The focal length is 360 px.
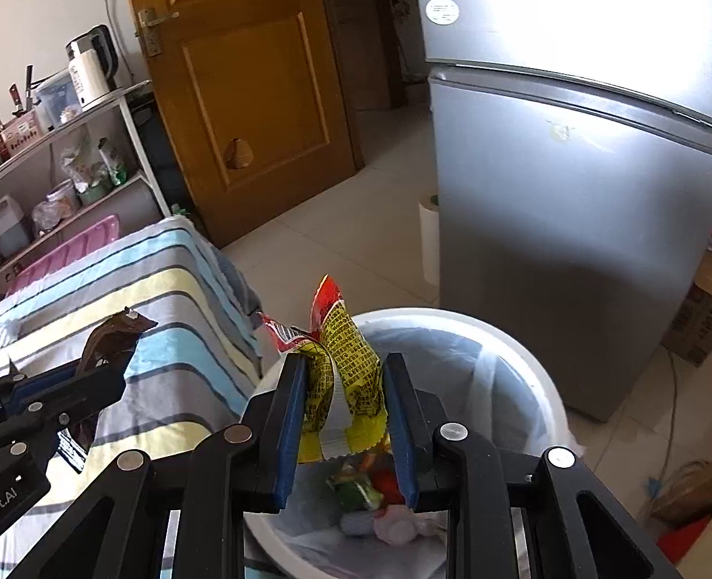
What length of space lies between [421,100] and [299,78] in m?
1.843

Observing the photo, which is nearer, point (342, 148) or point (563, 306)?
point (563, 306)

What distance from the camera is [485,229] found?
58.7 cm

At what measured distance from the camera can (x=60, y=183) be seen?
3.365 feet

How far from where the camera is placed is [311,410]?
112 mm

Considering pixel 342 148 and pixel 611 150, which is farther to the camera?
pixel 342 148

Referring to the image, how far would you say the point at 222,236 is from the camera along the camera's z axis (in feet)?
4.393

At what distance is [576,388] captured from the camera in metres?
0.589

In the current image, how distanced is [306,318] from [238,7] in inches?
44.54

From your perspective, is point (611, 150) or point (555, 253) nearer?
point (611, 150)

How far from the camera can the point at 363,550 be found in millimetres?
288

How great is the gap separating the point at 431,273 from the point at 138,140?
97.5 cm

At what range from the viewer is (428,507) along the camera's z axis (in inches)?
2.64

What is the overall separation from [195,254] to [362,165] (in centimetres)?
143.2

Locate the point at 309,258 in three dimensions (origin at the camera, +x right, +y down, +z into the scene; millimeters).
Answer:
(-160, -105, 1222)

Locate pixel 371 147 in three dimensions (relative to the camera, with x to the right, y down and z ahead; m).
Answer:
(0.093, -0.825, 1.970)

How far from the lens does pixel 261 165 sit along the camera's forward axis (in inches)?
52.47
